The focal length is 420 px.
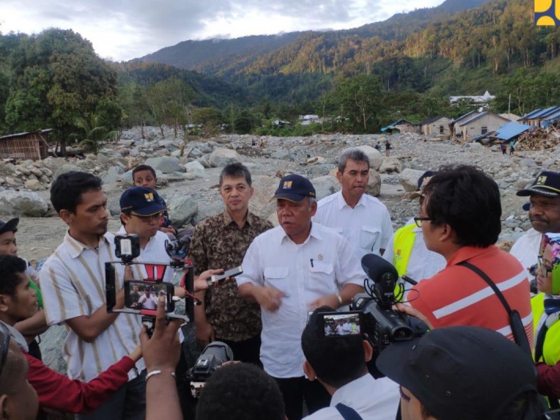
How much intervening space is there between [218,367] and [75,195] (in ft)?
4.90

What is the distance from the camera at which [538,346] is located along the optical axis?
2.01 metres

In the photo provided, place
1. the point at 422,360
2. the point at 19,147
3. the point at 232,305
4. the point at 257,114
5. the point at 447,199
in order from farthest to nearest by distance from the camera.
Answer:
1. the point at 257,114
2. the point at 19,147
3. the point at 232,305
4. the point at 447,199
5. the point at 422,360

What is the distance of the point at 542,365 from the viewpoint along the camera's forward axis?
74.3 inches

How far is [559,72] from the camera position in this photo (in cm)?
7086

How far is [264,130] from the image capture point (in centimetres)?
6017

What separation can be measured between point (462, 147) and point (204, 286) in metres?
35.7

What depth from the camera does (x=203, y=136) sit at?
47.6 m

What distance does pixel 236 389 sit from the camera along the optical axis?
4.36ft

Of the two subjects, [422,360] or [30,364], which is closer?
[422,360]

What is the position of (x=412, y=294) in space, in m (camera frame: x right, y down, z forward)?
(0.54, 0.34, 1.69)

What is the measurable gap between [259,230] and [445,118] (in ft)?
172

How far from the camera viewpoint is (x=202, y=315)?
2994 millimetres

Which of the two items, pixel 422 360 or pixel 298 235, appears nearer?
pixel 422 360

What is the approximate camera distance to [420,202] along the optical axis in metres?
2.10

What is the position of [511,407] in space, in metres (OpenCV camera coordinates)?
(0.56, 0.47, 1.00)

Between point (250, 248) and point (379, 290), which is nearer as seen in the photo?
point (379, 290)

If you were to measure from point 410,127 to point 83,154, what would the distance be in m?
39.4

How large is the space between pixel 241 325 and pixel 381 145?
114 ft

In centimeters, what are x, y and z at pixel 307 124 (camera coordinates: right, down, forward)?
(415, -1300, 6313)

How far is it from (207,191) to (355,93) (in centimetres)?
4397

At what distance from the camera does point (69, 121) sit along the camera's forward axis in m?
24.9

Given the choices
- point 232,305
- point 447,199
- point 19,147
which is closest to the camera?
point 447,199
